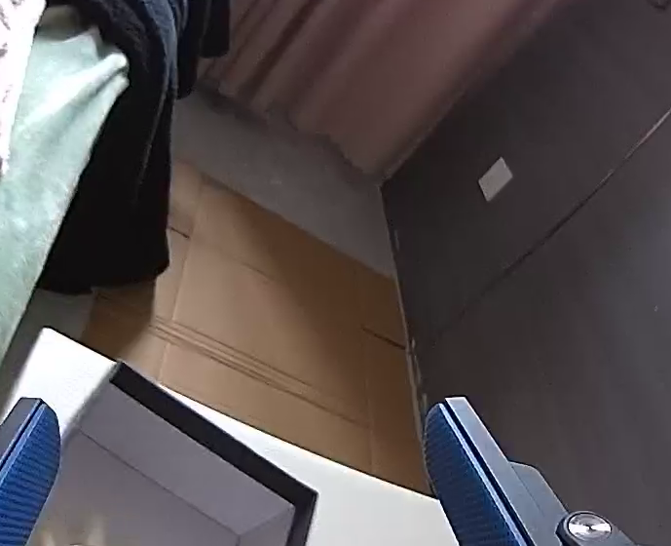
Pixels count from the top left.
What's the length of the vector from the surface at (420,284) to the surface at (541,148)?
Roughly 43.1 centimetres.

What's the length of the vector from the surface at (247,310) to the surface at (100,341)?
Roughly 32.2 centimetres.

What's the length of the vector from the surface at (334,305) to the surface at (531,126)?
Roughly 62.5 centimetres.

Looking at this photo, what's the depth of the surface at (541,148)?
Somewhere near 127.3 centimetres.

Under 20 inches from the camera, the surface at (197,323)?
no

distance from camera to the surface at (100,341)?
Looks like 82.2 centimetres.

